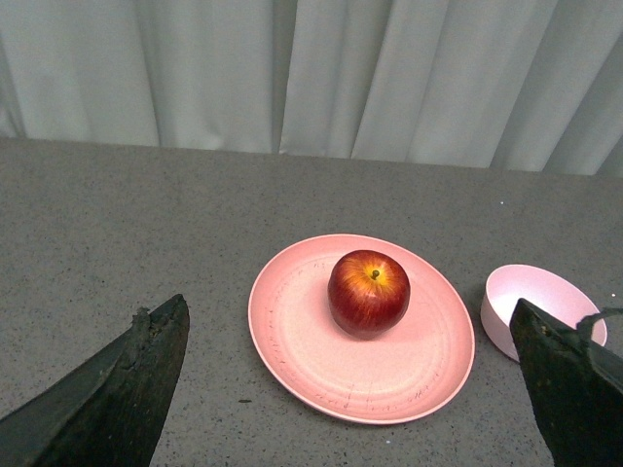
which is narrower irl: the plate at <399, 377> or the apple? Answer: apple
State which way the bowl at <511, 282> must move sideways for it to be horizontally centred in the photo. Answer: left
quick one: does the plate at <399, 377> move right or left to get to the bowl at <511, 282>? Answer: right
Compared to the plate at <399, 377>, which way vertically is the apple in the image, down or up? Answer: up
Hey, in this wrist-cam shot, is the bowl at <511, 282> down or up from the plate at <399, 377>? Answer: up
